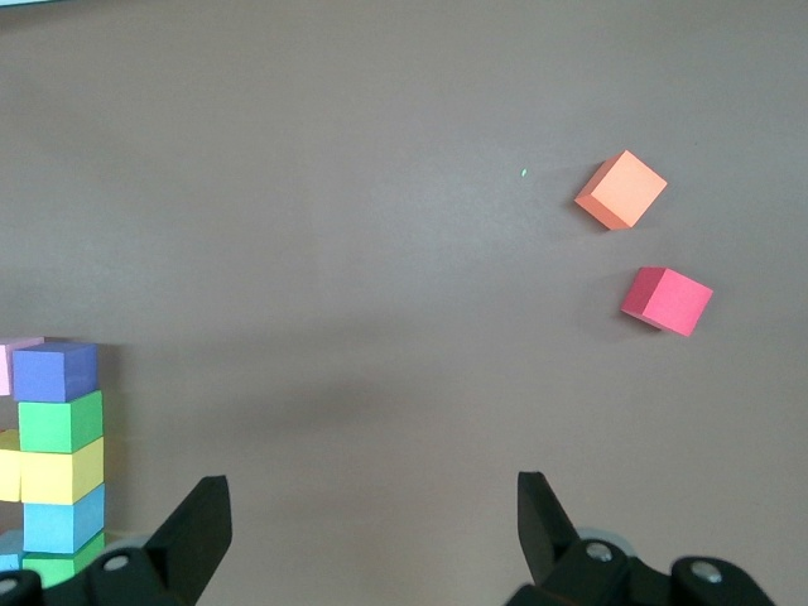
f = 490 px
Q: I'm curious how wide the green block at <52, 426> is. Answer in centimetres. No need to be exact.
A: about 6 cm
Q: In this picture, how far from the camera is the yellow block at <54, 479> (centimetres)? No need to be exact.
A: about 56 cm
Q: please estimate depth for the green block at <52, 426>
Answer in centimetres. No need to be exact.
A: about 55 cm
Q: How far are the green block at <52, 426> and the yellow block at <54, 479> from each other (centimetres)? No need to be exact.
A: about 6 cm
